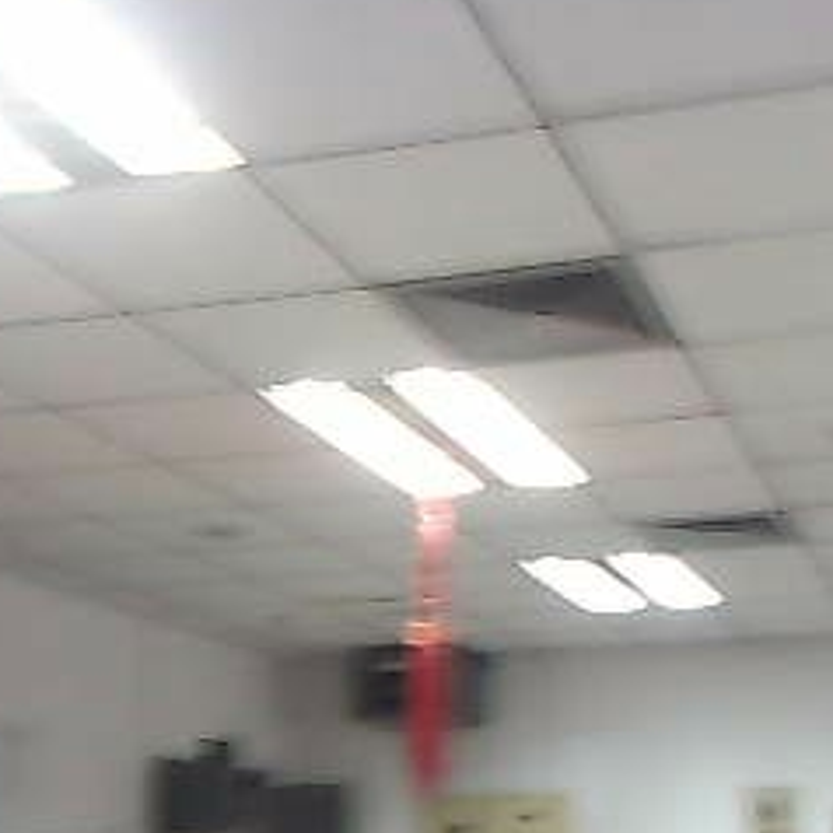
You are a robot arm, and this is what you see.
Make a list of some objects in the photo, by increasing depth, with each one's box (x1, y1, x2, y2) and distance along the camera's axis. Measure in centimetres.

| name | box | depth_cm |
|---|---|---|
| fluorescent ceiling light | [388, 368, 588, 490] | 433.4 |
| fluorescent ceiling light | [262, 378, 483, 500] | 441.4 |

